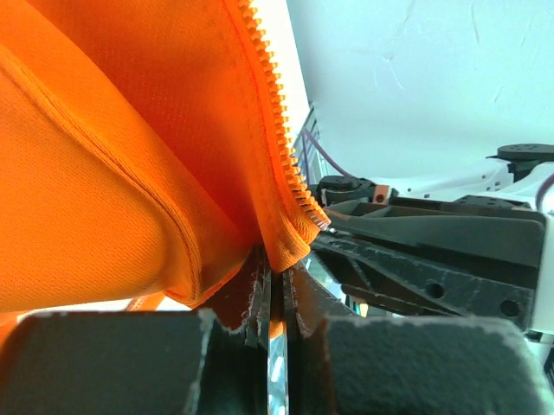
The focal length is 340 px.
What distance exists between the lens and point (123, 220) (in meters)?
0.116

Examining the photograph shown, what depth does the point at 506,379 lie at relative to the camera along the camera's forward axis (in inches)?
1.17

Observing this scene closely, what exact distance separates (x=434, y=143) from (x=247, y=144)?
2.258ft

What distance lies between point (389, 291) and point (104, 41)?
6.72 inches

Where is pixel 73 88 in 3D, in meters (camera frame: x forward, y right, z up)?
(0.106, -0.065, 0.039)

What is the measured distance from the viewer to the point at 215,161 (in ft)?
0.410

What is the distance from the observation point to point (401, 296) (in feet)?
0.590

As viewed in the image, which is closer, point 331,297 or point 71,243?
point 331,297

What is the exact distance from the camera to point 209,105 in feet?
0.381

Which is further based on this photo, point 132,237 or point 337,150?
point 337,150

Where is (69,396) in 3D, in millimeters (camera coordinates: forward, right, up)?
(29, -18, -16)

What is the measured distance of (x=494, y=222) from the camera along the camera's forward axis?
0.166m

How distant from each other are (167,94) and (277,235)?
0.063m

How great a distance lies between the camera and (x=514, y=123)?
62.2 cm

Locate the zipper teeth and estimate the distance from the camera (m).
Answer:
(281, 147), 0.108 m

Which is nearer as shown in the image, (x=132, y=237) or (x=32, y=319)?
(x=32, y=319)

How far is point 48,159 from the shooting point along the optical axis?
0.347 ft

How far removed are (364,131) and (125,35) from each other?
680 mm
